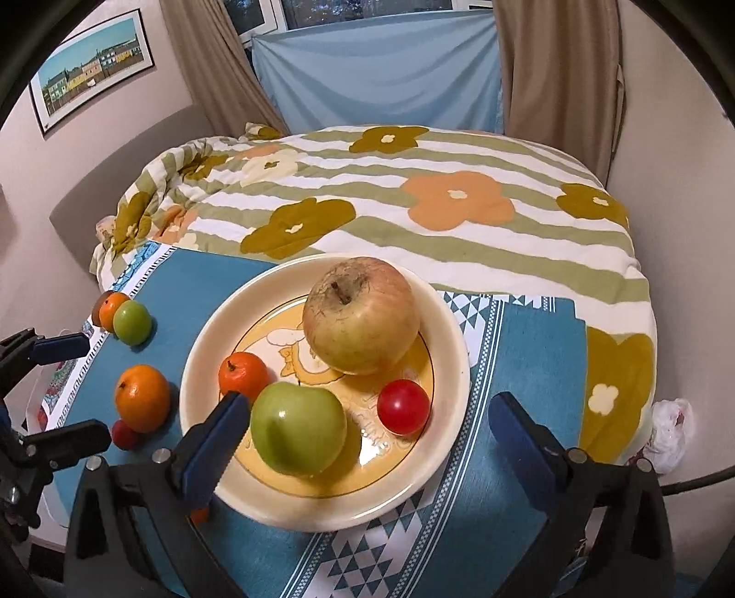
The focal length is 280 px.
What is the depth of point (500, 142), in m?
0.76
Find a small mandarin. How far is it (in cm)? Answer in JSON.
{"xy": [242, 374], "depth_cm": 17.0}
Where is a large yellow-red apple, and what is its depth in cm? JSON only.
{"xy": [363, 313], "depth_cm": 14.6}
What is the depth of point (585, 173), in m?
0.67
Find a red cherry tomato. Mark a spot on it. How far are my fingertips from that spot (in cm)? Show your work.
Where the fingertips would meet: at (372, 391), depth ~ 12.9 cm
Red cherry tomato: at (403, 406), depth ~ 14.8 cm
Forward = object depth - fingertip depth = 14.8 - 12.9 = 1.9 cm
Right of the fingertips ~ 1.7 cm
Down from the fingertips ~ 1.4 cm
Total distance = sqrt(forward**2 + right**2 + down**2) = sqrt(1.9**2 + 1.7**2 + 1.4**2) = 2.9 cm
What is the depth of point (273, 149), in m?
1.00
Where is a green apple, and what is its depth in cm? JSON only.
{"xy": [299, 428], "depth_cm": 12.5}
